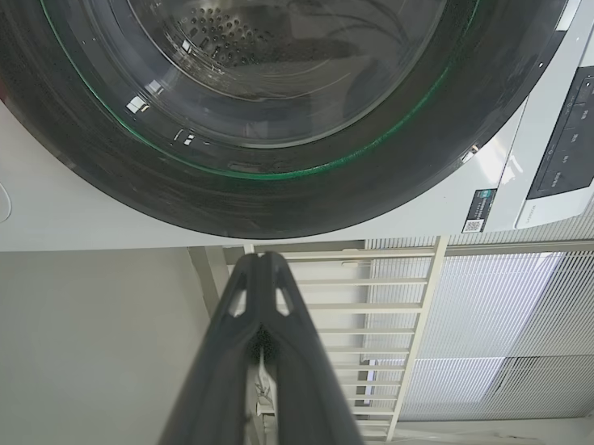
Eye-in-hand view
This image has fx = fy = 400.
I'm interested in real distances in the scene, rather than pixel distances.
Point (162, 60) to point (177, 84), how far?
0.1 ft

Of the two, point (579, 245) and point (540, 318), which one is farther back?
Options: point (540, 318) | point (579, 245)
point (540, 318)

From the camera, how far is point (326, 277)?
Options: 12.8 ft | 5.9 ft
5.9 ft

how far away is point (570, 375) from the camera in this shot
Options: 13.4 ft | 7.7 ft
7.7 ft

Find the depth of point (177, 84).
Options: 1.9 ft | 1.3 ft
1.3 ft

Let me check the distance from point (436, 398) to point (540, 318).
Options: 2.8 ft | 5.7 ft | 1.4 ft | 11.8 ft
2.8 ft

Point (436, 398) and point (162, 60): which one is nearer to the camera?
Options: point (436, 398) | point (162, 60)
point (162, 60)

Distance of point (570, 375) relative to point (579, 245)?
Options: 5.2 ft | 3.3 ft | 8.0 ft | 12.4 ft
3.3 ft

